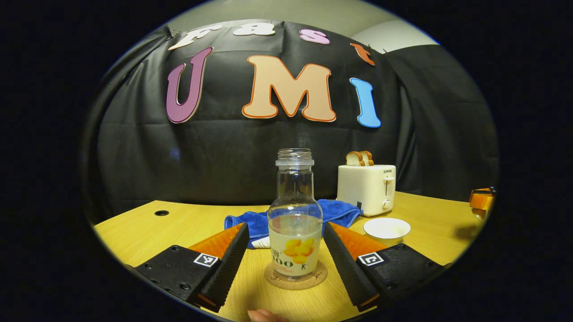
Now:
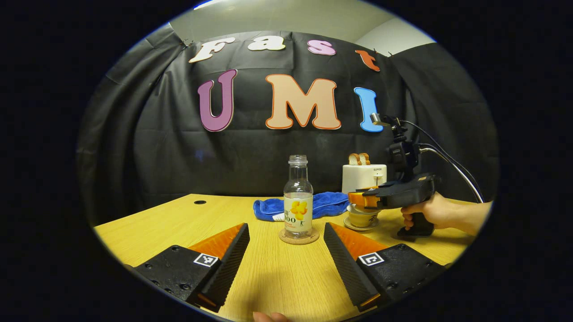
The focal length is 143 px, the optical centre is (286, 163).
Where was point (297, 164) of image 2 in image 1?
moved
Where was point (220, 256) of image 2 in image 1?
on the gripper
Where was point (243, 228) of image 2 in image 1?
on the gripper
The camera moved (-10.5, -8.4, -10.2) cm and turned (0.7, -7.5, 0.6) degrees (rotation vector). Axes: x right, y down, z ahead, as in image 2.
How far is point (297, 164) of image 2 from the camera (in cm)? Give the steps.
Same point in image 1: it moved, so can't triangulate
Depth: about 26.7 cm
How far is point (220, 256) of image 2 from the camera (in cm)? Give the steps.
Same point in image 1: it moves with the camera, so can't triangulate
Depth: about 6.9 cm
